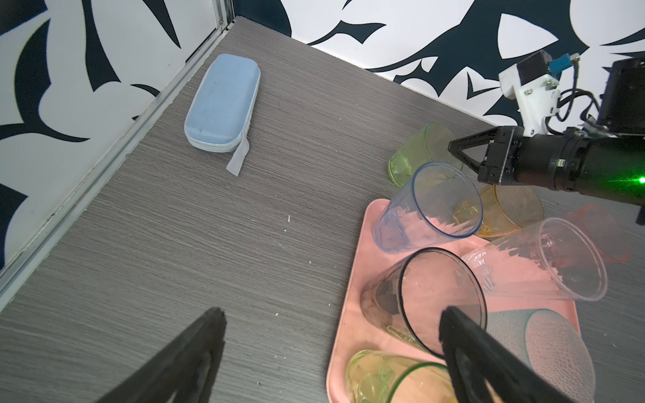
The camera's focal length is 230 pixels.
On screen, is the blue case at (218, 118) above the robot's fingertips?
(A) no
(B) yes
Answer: B
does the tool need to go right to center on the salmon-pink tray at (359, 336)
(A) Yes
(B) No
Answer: A
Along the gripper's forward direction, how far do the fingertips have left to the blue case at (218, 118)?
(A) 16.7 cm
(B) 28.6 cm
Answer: B
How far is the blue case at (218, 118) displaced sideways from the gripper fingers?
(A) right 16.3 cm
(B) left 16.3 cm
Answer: B
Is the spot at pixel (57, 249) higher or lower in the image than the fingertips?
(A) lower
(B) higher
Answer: B
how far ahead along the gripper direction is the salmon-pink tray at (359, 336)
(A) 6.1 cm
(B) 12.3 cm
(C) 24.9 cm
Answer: B
